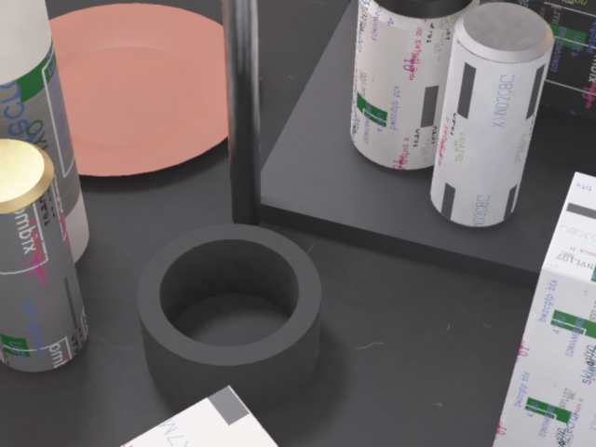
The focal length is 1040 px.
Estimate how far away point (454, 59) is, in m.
0.571
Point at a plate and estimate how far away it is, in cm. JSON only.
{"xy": [140, 86], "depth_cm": 75.6}
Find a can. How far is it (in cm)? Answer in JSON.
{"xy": [489, 112], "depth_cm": 57.4}
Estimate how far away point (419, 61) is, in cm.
60.9
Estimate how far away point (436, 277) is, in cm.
63.9
